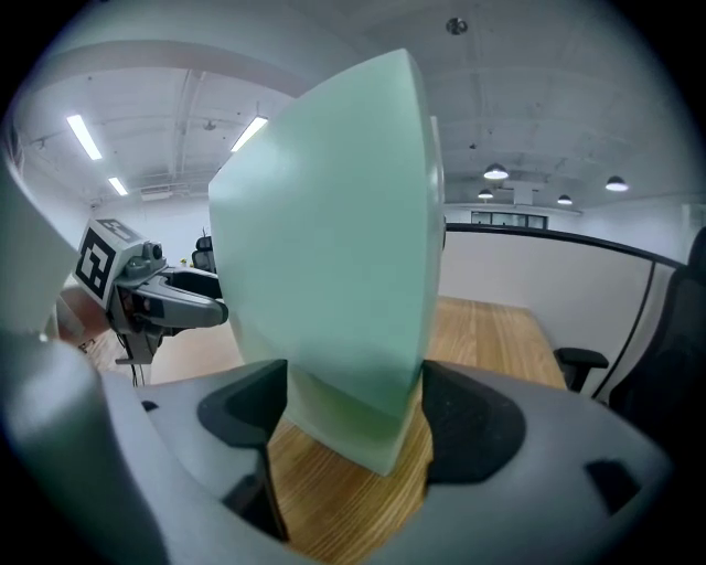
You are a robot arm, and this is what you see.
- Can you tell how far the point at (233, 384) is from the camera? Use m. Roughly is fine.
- 0.05 m
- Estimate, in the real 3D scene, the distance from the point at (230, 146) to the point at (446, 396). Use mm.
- 5066 mm
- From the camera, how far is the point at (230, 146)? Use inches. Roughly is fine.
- 108 in
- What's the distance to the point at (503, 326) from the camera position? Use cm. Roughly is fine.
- 34 cm
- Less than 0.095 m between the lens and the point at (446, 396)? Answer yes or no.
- yes
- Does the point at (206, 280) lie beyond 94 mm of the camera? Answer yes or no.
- yes
